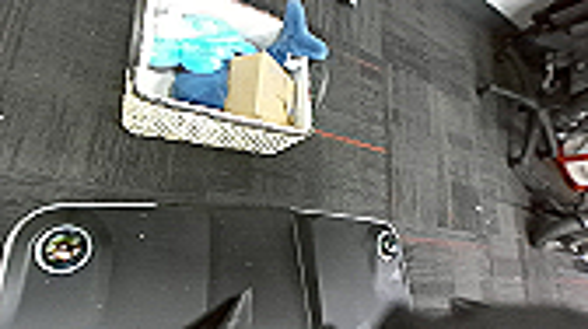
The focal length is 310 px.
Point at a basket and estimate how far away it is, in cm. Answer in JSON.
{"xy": [211, 85], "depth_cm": 64.7}
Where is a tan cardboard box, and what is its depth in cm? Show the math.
Pixel: (260, 85)
Opposite edges: (257, 118), (265, 55)
Size in pixels = √((265 - 257)² + (118 - 55)²) = 64 px
Physical size ≈ 13.4 cm
Distance from the camera = focal length × physical size / size in pixels = 310 × 13.4 / 64 = 64.9 cm
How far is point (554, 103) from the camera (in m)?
1.571
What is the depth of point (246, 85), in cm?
65.1
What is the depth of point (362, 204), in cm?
101.6
